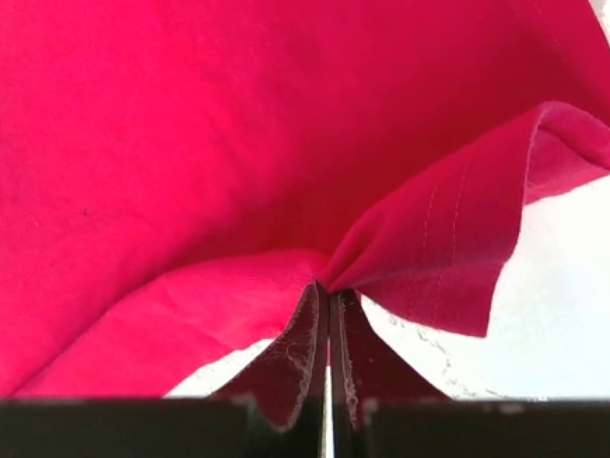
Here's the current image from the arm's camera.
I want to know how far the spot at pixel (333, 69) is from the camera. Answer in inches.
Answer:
8.1 in
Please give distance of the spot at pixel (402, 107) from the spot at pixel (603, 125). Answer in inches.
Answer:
2.7 in
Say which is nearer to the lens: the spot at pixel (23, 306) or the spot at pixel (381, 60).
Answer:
the spot at pixel (381, 60)
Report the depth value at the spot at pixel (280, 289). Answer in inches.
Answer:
9.6 in
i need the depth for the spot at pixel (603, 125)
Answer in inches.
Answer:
6.4 in
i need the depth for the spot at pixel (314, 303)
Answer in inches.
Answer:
5.0 in
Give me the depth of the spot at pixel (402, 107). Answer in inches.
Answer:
7.9 in
